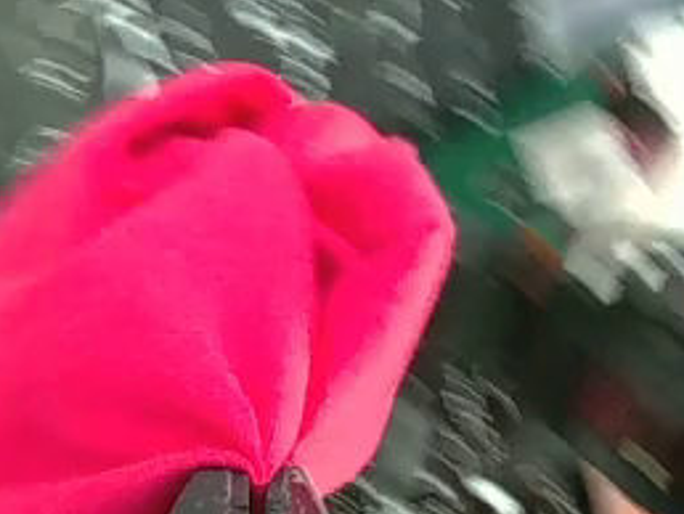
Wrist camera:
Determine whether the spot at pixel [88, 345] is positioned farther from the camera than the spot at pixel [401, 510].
Nope.

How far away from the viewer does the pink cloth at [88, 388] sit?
15 cm.

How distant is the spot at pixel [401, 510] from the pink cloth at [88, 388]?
51 cm.

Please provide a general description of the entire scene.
A dark gripper at the bottom edge holds a bright pink cloth, which fills much of the left and centre of the view. The background is heavily blurred, with a dark grey surface streaked with lighter marks. Indistinct white, green and reddish shapes appear towards the right.

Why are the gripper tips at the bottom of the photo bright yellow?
They are not yellow; they are dark grey or black.

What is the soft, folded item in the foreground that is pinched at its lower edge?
A piece of fabric.

